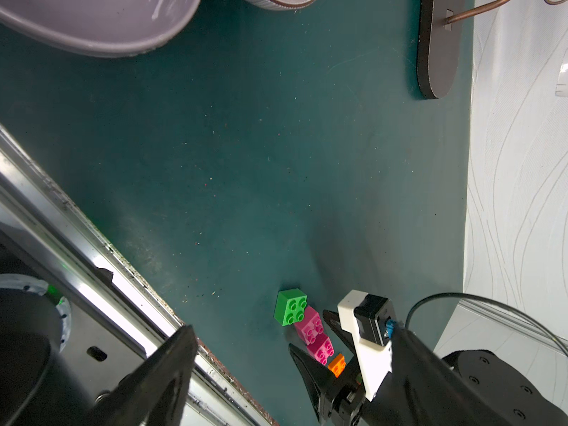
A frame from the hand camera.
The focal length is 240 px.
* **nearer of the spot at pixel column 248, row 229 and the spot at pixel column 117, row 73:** The spot at pixel column 117, row 73
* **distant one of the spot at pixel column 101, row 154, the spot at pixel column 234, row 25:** The spot at pixel column 234, row 25
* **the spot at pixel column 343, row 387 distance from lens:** 232 millimetres
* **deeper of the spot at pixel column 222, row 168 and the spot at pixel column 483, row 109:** The spot at pixel column 483, row 109
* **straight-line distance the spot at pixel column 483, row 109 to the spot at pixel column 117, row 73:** 749 millimetres
